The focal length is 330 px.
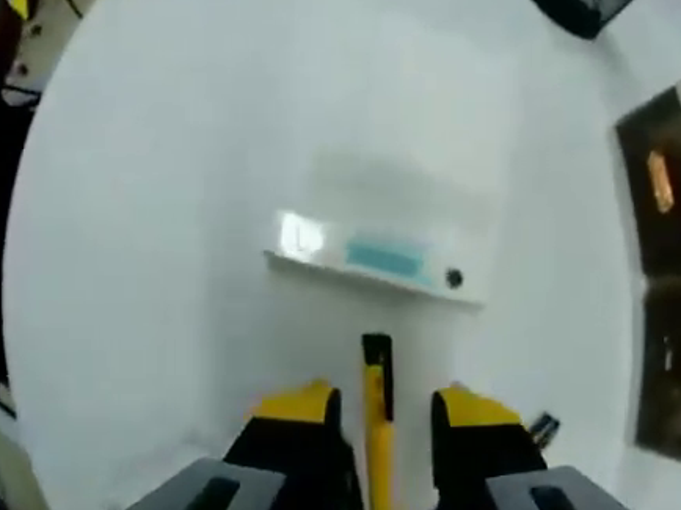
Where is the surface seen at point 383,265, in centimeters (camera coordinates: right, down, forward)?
(1.6, 0.4, 12.5)

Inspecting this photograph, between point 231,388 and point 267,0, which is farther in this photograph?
point 267,0

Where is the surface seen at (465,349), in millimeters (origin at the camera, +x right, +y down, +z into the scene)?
(55, 43, 138)

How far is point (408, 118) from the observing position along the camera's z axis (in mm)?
135

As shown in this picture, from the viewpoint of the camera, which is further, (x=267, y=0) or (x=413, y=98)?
(x=267, y=0)

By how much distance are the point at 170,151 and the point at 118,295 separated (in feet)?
0.242

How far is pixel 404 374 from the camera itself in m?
0.134

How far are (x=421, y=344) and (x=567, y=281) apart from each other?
3.38 inches

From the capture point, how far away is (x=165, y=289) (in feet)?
0.445

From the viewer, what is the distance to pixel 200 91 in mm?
149

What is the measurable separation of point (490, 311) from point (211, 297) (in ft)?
0.408

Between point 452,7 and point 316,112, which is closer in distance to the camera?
point 316,112

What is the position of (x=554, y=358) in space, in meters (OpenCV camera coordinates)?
(0.106, 0.055, 0.138)

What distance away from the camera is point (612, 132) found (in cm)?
16.0

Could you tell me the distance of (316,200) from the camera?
0.416ft

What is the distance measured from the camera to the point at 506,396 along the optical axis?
0.135 m

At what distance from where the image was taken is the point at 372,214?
0.127 m

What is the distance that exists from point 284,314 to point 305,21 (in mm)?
160

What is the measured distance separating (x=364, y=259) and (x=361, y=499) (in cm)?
11.0

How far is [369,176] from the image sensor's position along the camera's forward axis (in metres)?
0.130

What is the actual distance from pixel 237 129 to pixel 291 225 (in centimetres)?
6.1
